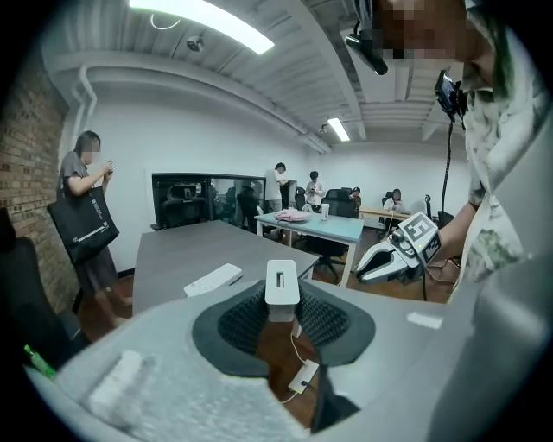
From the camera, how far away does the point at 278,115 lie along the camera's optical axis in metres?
1.718

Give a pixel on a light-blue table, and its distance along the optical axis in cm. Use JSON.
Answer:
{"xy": [323, 229], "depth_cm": 109.0}

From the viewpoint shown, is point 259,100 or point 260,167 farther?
point 260,167

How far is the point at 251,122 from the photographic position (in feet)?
7.018

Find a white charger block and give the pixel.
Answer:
(282,287)

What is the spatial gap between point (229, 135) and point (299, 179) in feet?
7.371

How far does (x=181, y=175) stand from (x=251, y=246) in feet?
5.180

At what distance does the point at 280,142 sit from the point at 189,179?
214.9cm

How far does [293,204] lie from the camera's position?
3671 millimetres

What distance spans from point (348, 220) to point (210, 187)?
200.1 centimetres

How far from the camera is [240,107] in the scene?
4.640 ft

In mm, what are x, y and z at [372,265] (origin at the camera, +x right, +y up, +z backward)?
(212, -103, -242)

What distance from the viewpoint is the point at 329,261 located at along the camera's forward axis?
5.033 feet

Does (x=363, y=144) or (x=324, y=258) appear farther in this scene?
(x=363, y=144)

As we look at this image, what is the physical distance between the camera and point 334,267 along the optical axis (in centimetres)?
175.7

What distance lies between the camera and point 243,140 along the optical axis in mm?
2111

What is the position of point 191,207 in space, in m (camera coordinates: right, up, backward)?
(-0.884, 0.118, -1.207)

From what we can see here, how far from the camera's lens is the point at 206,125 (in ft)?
5.184

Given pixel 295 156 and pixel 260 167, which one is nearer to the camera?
pixel 260 167

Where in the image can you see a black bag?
(87, 217)

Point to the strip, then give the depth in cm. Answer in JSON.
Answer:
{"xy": [213, 280], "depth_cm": 40.5}
